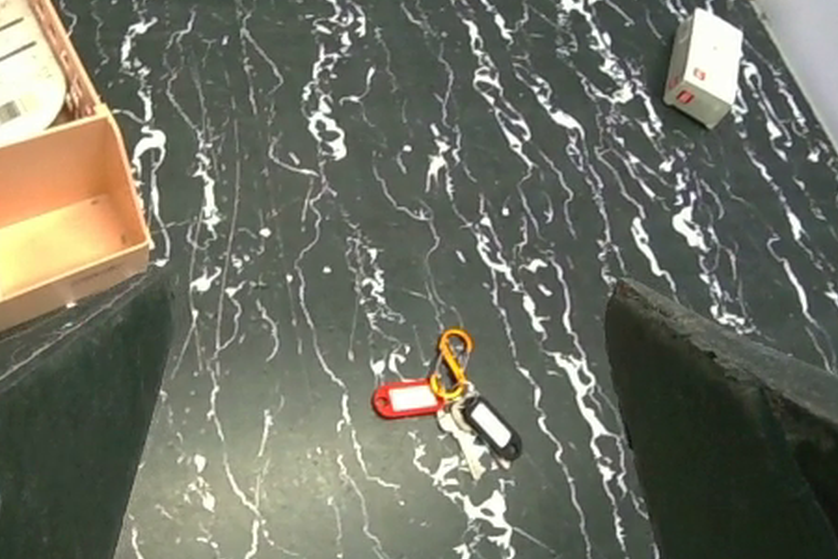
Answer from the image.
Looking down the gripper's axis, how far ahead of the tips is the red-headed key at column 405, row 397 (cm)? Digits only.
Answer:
12.1
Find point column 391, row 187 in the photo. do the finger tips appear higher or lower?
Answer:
lower
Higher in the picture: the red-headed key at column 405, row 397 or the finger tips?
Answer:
the finger tips
